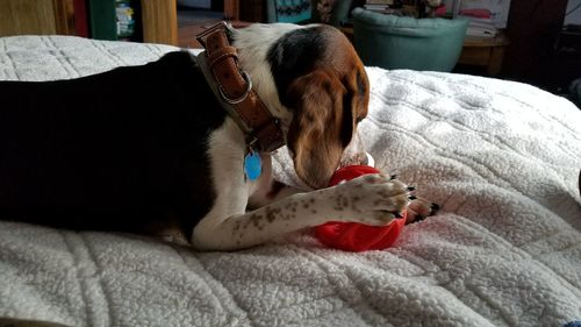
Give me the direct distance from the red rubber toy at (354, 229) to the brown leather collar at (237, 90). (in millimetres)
Roughly 229 millimetres in a straight line.

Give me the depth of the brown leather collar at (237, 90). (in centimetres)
It's roughly 106.0 centimetres from the lens.

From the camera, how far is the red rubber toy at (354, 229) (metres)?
The red rubber toy at (354, 229) sits about 1.039 metres away.

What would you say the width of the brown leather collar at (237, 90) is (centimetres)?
roughly 4.7 centimetres

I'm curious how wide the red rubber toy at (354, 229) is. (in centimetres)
It measures about 11.4 centimetres.

